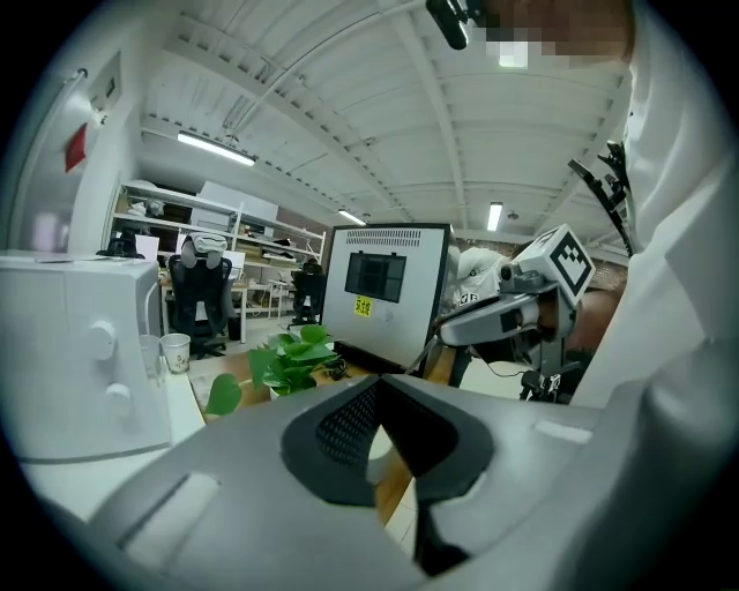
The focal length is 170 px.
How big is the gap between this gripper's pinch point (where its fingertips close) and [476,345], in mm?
151

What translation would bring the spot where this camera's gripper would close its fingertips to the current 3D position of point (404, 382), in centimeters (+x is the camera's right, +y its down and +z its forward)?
(1.1, -0.1, -1.4)

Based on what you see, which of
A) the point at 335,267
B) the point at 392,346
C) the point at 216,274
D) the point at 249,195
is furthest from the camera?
the point at 249,195

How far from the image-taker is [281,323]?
2.872m

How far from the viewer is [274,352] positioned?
0.592ft

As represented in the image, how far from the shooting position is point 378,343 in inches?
20.62

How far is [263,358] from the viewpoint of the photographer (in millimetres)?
181

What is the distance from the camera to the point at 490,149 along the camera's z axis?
159.4 centimetres

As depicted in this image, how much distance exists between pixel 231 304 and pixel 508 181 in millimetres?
4012

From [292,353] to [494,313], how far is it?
312 millimetres

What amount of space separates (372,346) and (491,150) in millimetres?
2756

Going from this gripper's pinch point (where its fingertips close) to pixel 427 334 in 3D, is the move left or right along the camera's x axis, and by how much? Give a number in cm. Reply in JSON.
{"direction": "right", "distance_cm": 13.6}

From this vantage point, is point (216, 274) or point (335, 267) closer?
point (335, 267)

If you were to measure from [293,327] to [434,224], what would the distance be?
2.905 meters

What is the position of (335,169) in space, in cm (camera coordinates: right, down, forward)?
(-66.3, -221.0, 265.1)

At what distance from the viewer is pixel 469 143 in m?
1.624

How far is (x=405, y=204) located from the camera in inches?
145.46

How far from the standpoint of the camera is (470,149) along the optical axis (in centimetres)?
171.3

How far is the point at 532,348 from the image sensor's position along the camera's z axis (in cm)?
15.2

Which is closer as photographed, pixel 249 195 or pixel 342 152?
pixel 342 152

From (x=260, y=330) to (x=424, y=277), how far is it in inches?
106.82

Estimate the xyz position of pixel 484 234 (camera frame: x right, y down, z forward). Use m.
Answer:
(2.702, -1.452, 3.710)

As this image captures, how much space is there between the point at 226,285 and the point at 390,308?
151.9 centimetres

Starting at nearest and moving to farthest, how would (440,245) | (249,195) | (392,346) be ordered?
(440,245) < (392,346) < (249,195)

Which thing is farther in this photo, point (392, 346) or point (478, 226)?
point (478, 226)

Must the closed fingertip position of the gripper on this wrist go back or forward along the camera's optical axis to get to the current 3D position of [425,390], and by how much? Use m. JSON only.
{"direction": "back", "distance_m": 0.027}

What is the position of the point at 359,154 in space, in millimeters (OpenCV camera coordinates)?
(-205, -2147, 2240)
